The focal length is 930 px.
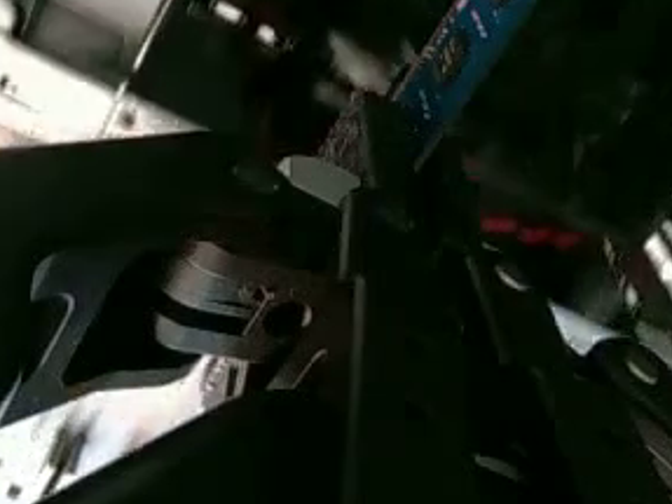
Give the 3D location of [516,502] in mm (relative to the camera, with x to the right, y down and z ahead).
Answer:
(18, 25, 94)

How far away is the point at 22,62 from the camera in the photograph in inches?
7.81

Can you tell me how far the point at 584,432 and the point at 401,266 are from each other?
2.9 centimetres

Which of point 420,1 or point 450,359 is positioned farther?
point 420,1

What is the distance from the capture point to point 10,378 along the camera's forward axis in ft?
0.248

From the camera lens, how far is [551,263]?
23.9 cm

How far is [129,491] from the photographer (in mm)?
73

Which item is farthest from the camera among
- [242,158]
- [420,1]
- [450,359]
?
[420,1]

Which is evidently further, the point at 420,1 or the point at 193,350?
the point at 420,1

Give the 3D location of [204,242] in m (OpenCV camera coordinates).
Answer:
(-0.015, -0.001, 0.109)

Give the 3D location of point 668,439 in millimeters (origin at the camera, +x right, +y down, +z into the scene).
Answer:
(40, 23, 114)

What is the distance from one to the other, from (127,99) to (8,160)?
4.28 inches

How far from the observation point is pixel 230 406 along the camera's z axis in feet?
0.287

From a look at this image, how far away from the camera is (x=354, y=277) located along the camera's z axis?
106 mm

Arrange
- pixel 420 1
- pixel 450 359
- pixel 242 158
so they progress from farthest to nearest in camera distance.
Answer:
1. pixel 420 1
2. pixel 242 158
3. pixel 450 359

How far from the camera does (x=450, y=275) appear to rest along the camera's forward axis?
12.9 centimetres

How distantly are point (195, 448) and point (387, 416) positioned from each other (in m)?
0.018

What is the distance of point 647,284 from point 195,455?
0.260 metres

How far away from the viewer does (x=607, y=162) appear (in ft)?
1.167

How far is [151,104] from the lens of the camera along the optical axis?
20.7cm

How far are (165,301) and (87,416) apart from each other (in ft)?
1.239

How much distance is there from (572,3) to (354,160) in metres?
0.233
